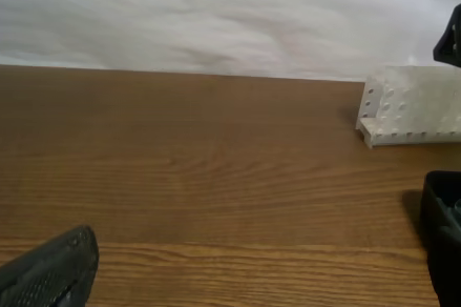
How far would the fingers have to move in a straight line to touch the rack seen at <434, 107>?
1. 0.111 m 2. 0.418 m 3. 0.216 m
Answer:
2
